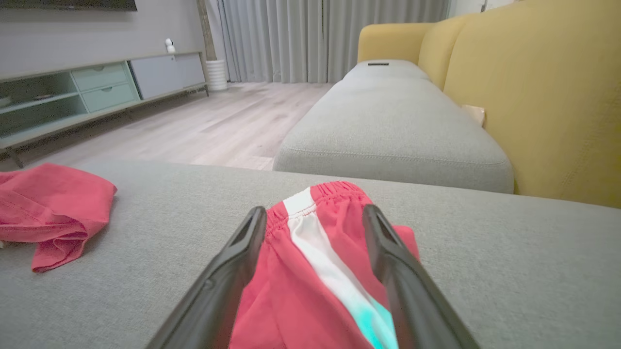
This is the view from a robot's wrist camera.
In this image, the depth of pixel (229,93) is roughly 119.0 in.
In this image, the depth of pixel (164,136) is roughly 66.7 in.
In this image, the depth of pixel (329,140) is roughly 22.9 in.
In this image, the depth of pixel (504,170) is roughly 19.9 in.
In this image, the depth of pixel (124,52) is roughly 86.3 in.
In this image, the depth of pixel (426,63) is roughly 69.2 in.
